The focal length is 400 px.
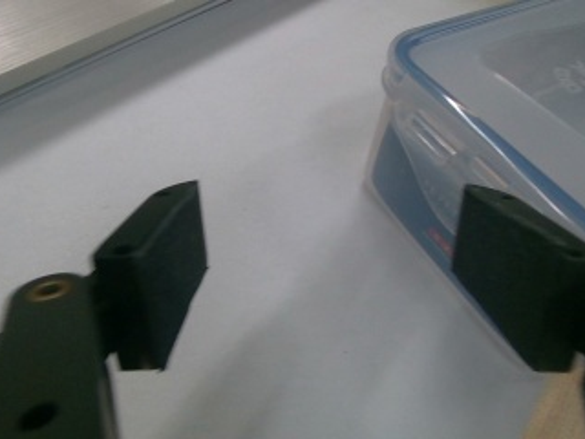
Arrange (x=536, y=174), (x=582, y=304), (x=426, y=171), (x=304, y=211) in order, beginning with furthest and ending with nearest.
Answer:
(x=304, y=211)
(x=426, y=171)
(x=536, y=174)
(x=582, y=304)

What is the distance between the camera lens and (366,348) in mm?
143

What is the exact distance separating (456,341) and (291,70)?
0.17 meters

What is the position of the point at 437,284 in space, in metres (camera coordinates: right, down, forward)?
(0.059, 0.027, 0.160)

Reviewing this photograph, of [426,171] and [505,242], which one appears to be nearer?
[505,242]

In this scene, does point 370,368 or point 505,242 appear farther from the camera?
point 370,368

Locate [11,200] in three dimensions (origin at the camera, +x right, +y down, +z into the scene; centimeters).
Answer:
(-11.9, -0.8, 17.1)

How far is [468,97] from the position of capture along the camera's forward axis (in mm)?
127

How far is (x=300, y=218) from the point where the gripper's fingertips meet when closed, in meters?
0.06

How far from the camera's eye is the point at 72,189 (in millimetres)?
176

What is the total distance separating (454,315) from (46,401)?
5.51 inches

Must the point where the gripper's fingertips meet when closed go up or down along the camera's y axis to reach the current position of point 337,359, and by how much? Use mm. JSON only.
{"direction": "down", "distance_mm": 48}

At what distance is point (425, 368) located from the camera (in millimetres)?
140

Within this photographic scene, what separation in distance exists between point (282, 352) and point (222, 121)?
123 millimetres

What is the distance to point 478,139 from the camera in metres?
0.12

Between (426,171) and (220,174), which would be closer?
(426,171)

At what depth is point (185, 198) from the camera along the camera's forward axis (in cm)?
9.4

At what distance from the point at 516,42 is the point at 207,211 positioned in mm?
140

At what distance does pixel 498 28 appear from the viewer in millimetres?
151

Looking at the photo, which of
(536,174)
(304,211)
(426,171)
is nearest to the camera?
(536,174)

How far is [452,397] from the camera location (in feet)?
0.44

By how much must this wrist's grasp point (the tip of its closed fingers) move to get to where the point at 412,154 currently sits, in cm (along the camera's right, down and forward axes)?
(3.0, -2.5, 3.0)

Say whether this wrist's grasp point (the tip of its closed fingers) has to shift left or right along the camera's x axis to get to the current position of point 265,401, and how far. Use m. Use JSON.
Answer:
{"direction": "left", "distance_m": 0.022}

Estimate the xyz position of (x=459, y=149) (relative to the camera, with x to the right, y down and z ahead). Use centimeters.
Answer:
(5.3, -2.2, 12.5)

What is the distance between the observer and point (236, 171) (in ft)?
0.62

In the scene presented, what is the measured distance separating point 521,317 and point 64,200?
0.17 m

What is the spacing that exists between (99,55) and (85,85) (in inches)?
0.90
